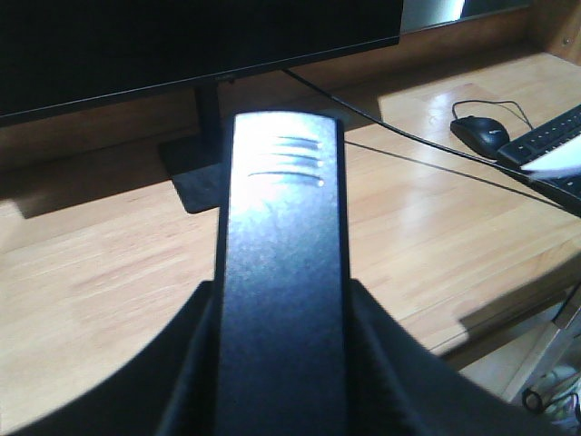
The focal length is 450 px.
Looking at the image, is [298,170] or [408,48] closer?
[298,170]

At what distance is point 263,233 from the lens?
0.101 m

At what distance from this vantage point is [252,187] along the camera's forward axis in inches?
4.19

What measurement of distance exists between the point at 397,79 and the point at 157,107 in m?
0.475

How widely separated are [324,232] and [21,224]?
1.969ft

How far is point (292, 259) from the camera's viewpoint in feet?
0.323

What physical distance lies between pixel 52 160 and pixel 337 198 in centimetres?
69.5

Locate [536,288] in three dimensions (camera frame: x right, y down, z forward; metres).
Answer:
(0.286, 0.104, 0.509)

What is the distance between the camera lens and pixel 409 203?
2.022ft

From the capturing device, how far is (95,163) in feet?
2.265

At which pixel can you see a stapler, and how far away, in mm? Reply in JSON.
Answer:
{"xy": [282, 172], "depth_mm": 108}

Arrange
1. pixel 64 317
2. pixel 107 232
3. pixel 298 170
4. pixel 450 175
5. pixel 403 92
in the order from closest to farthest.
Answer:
pixel 298 170
pixel 64 317
pixel 107 232
pixel 450 175
pixel 403 92

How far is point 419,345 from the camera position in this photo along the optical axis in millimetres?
83

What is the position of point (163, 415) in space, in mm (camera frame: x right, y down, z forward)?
(-16, 30, 61)

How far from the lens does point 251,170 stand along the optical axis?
0.108m

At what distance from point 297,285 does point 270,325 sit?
10 mm

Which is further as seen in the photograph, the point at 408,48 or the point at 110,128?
the point at 408,48

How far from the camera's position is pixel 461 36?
3.107 feet
